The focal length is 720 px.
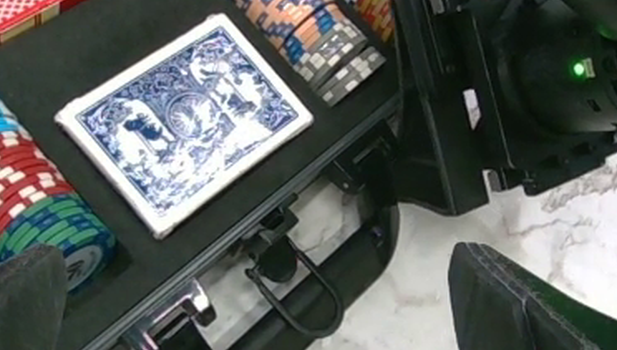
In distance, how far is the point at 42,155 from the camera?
27.9 centimetres

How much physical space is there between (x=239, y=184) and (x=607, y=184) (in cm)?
25.4

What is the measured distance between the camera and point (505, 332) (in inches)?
4.51

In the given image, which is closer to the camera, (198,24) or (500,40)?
(500,40)

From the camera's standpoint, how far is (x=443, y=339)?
1.210 feet

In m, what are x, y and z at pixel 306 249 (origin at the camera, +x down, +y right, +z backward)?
(0.037, -0.001, -0.361)

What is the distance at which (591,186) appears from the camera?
439mm

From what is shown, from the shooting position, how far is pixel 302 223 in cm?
36.6

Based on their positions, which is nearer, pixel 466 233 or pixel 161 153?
pixel 161 153

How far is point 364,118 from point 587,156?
0.102m

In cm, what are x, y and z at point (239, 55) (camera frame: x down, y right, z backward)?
(-5.4, -3.1, -32.3)

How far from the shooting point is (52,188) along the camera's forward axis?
26.8cm

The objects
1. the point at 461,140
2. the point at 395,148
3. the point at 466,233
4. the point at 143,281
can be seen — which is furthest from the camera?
the point at 466,233

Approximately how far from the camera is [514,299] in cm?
11.1

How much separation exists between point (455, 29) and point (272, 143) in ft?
0.299

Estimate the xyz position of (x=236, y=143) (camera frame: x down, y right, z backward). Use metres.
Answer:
(-0.013, -0.031, -0.307)

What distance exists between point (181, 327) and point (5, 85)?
0.121 metres

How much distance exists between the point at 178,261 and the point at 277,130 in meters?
0.073

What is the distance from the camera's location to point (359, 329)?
356mm

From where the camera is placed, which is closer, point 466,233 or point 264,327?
point 264,327

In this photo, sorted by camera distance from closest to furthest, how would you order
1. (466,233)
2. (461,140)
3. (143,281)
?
(143,281) < (461,140) < (466,233)

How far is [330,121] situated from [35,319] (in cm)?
21.8

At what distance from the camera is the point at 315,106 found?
33.3 cm
